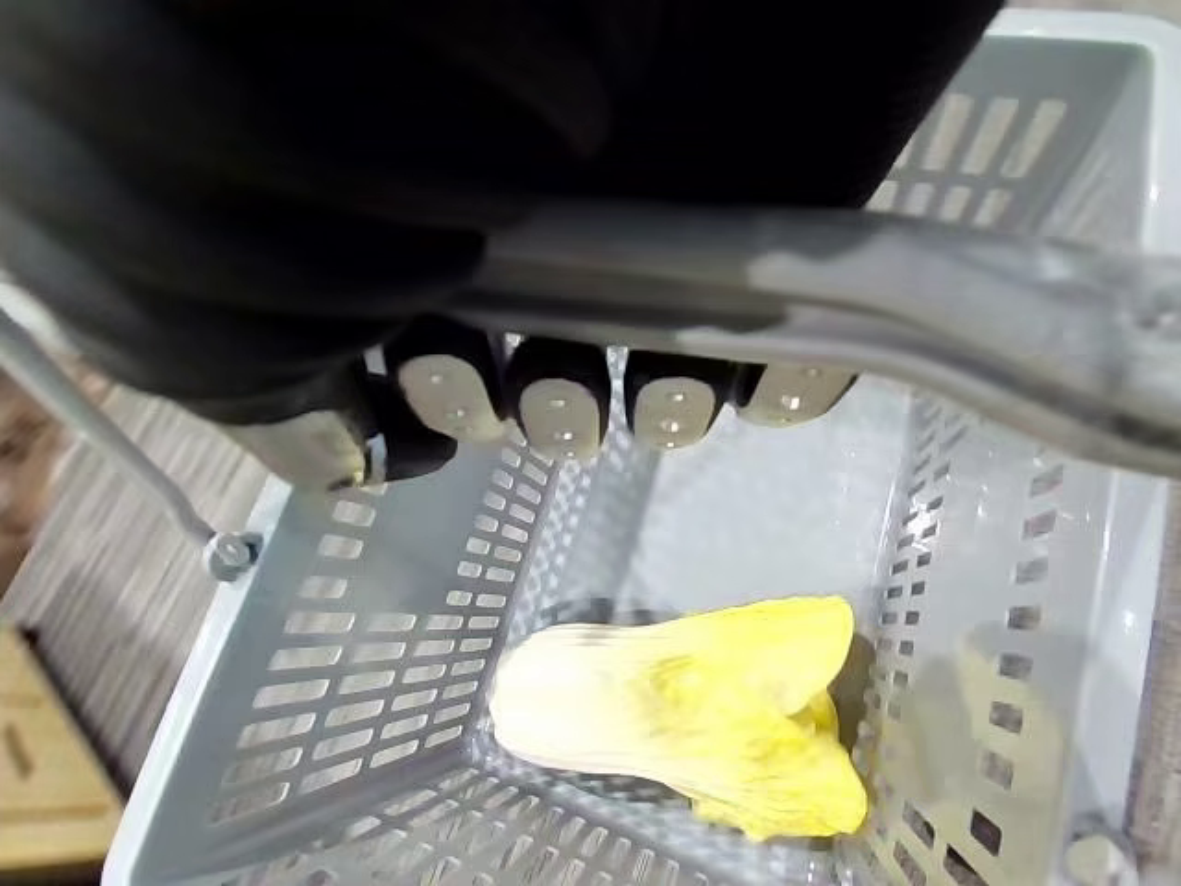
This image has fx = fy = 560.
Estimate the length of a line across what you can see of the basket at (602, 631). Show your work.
Actual size ≈ 24.4 cm
Endpoints: (202, 631), (1148, 631)
Size in pixels = 1148 - 202 = 946 px
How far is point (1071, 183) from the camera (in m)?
0.180
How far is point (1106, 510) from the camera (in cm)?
11.0
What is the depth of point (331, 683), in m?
0.229
